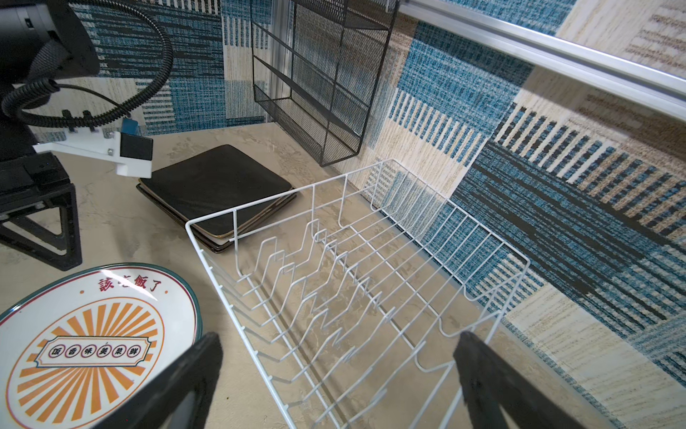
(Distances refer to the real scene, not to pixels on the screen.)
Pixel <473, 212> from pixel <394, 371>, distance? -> About 12.2in.
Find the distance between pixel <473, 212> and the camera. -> About 18.7in.
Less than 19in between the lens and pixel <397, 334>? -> Yes.
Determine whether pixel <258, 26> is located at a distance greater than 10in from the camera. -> Yes.
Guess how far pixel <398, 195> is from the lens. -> About 23.1in.
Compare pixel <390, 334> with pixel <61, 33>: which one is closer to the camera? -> Pixel <61, 33>.
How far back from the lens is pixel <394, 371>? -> About 13.7in.
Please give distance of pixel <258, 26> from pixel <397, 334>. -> About 30.1in.
